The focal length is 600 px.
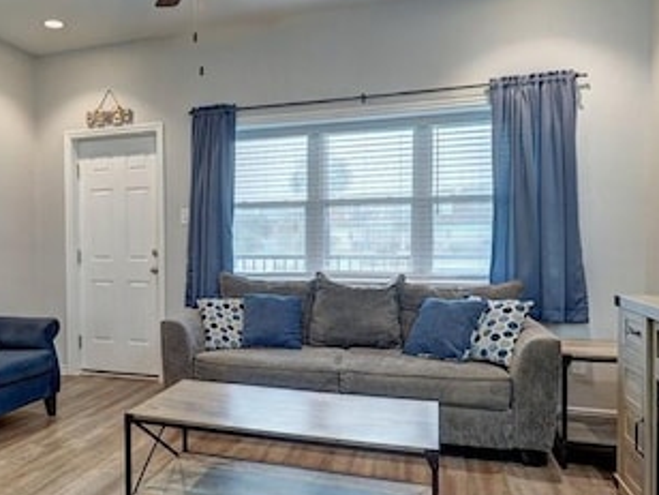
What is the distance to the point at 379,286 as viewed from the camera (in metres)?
4.32

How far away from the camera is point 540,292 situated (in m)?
4.18

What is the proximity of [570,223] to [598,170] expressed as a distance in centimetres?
39

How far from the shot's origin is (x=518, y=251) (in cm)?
420

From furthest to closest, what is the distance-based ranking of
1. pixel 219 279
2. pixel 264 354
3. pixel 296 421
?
pixel 219 279 > pixel 264 354 > pixel 296 421

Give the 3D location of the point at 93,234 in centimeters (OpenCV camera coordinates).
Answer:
(-204, -11, 486)

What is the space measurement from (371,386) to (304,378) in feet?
1.23

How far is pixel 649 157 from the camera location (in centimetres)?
421

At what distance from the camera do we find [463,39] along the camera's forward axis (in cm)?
436

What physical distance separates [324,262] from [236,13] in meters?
1.93

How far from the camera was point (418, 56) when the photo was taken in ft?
14.5

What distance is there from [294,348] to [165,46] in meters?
2.63

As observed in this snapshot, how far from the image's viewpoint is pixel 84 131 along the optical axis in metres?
4.77

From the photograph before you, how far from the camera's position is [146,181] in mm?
4754

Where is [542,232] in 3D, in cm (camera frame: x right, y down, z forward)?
(127, -9, 418)

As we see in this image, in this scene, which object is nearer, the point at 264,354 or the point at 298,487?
the point at 298,487

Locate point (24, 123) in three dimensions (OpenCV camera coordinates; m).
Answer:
(-2.59, -1.06, 4.71)

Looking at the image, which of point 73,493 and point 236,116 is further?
point 236,116

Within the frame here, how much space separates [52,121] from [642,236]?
174 inches

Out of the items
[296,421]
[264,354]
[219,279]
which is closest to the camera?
[296,421]

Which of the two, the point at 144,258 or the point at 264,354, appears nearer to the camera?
the point at 264,354

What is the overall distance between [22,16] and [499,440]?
4.09 meters

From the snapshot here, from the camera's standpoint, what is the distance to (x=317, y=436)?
227cm
